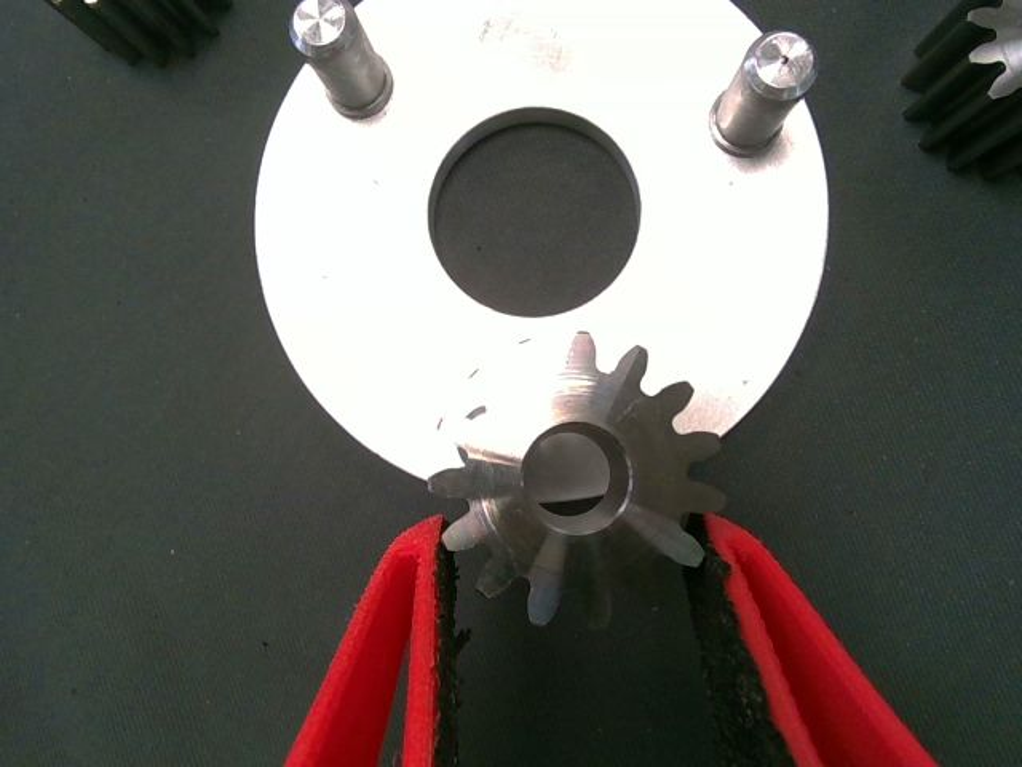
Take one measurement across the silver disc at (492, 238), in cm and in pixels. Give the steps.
Real size ≈ 13.4 cm
Edges: (256, 238), (826, 238)
Size in pixels = 826 - 256 = 570 px
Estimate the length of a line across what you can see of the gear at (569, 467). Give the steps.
Real size ≈ 2.8 cm
Edges: (513, 390), (636, 560)
Size in pixels = sqrt((636 - 513)^2 + (560 - 390)^2) = 210 px
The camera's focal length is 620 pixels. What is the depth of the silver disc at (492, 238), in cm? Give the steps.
Depth = focal length * real size / size in pixels = 620 * 13.4 / 570 = 14.6 cm
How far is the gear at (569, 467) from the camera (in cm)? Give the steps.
Depth = focal length * real size / size in pixels = 620 * 2.8 / 210 = 8.3 cm
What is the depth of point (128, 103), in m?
0.158
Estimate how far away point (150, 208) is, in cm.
15.5
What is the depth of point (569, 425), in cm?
8.5
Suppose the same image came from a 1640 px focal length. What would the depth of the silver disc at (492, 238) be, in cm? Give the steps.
Depth = focal length * real size / size in pixels = 1640 * 13.4 / 570 = 38.6 cm
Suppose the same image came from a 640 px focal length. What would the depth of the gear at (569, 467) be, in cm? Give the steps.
Depth = focal length * real size / size in pixels = 640 * 2.8 / 210 = 8.5 cm
